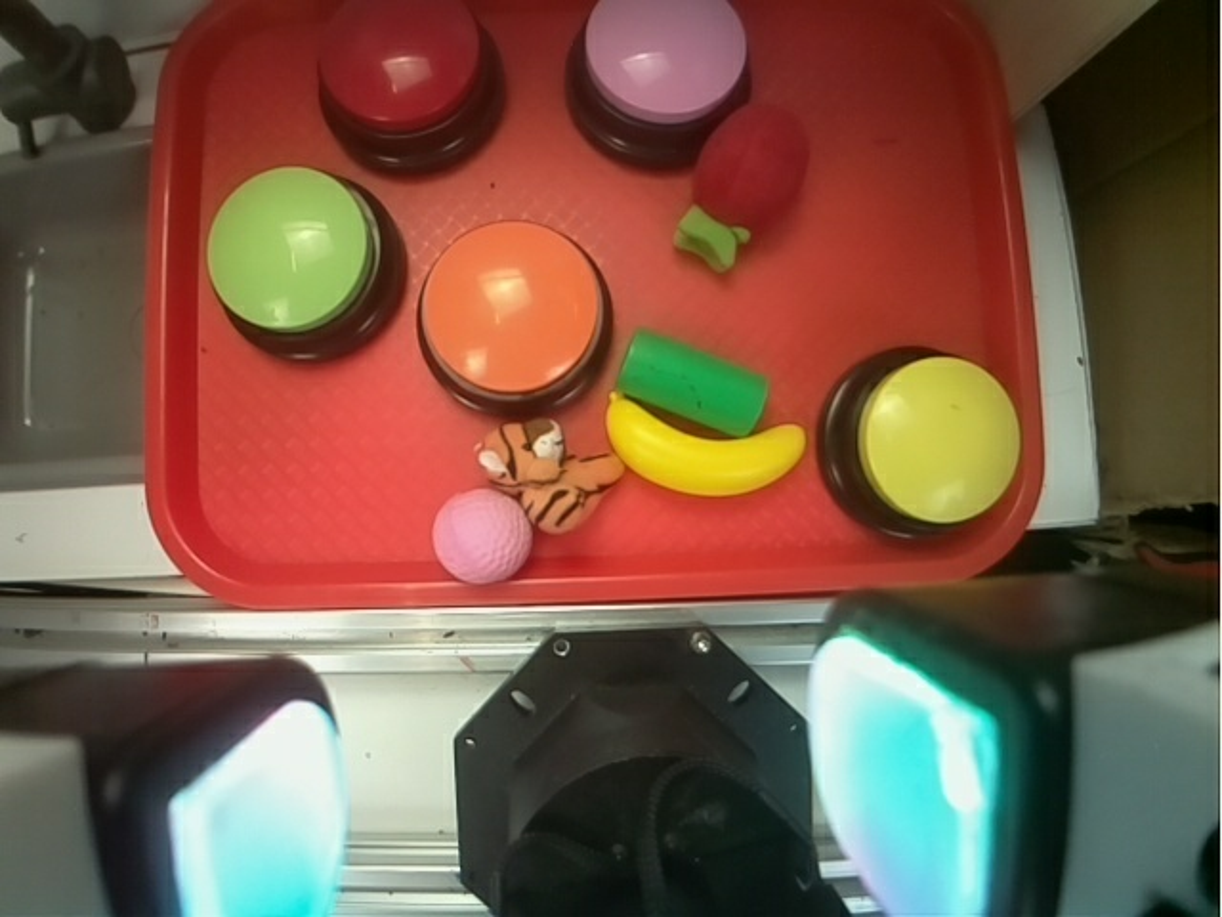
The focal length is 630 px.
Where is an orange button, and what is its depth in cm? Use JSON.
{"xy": [512, 312], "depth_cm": 25.9}
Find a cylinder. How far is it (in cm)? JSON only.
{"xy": [692, 379], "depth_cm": 26.6}
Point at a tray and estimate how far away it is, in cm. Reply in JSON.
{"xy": [917, 115], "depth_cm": 30.2}
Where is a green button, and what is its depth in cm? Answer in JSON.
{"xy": [296, 255], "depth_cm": 26.1}
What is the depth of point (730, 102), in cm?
27.5
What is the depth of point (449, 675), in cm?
28.5
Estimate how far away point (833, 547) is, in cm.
29.1
